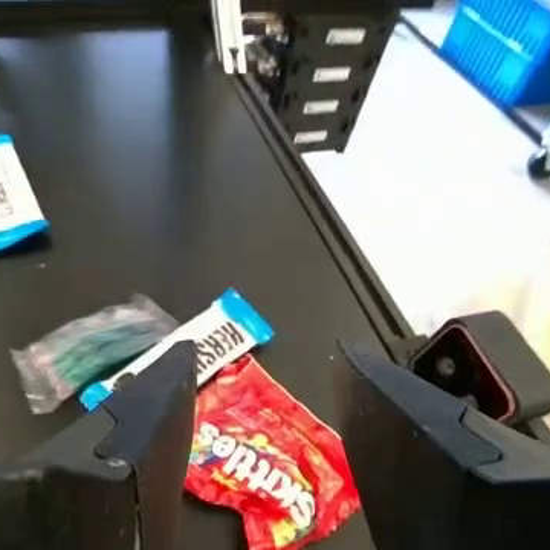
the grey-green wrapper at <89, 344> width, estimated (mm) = 30
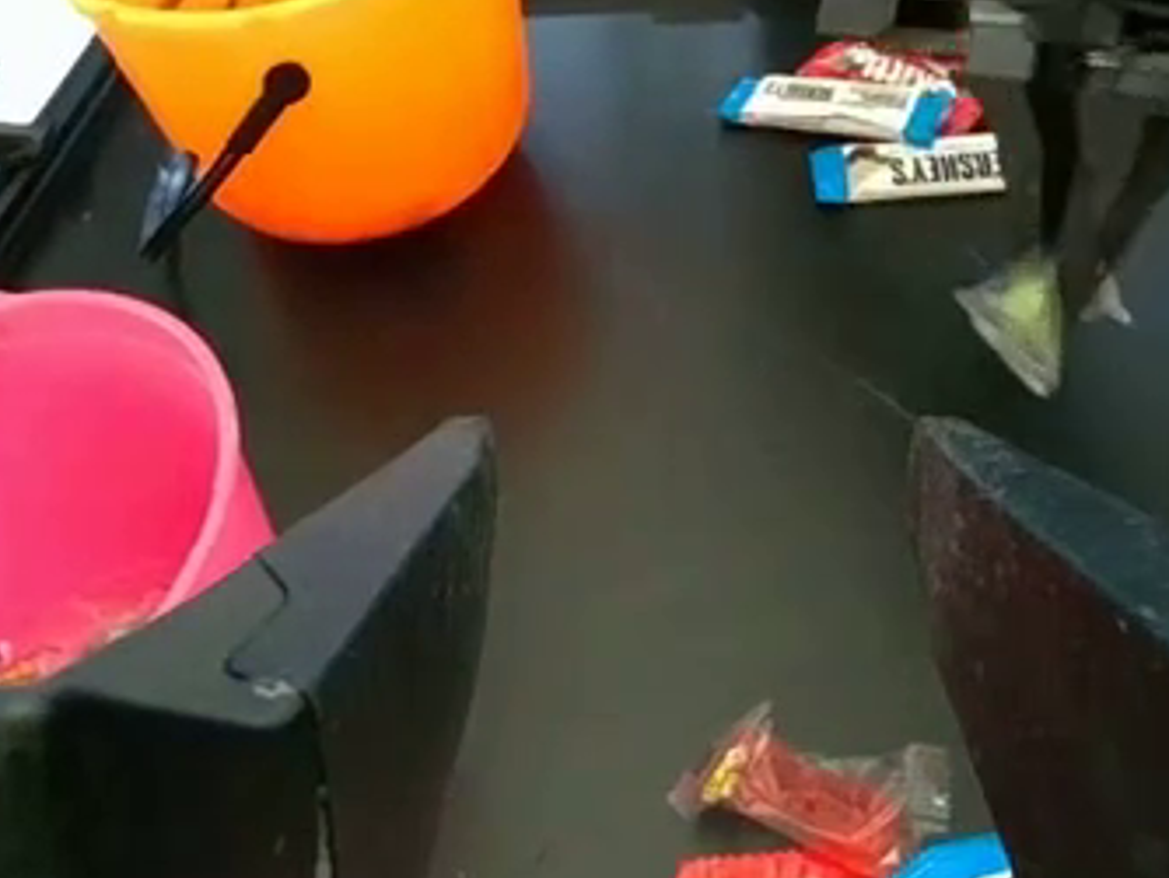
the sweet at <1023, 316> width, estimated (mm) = 25
